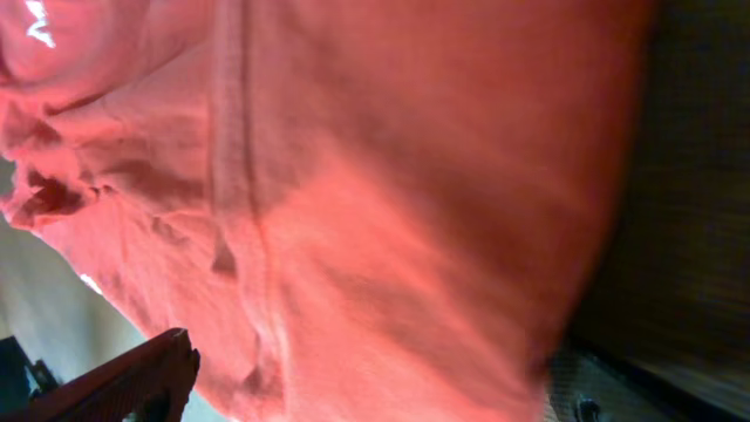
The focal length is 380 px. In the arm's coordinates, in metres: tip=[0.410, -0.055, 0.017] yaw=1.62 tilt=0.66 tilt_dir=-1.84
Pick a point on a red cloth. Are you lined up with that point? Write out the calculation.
Red cloth: at (319, 171)
Spot straight below the gripper: (419, 311)
Offset right in the image ≈ -0.037 m
Offset up in the image ≈ 0.039 m
Image right, in the arm's axes = (cos(yaw), sin(yaw)) = (cos(1.62), sin(1.62)) = (-0.049, 0.999)
Image up, in the arm's axes = (-sin(yaw), cos(yaw)) = (-0.999, -0.049)
Move = offset right · image right + offset up · image up = -0.037 · (-0.049, 0.999) + 0.039 · (-0.999, -0.049) = (-0.037, -0.039) m
Goal = tip + move = (0.410, -0.055) + (-0.037, -0.039) = (0.373, -0.094) m
Distance to move = √((-0.037)² + (-0.039)²) = 0.054 m
Lined up (within 0.02 m)? 0.054 ≥ 0.02, so no
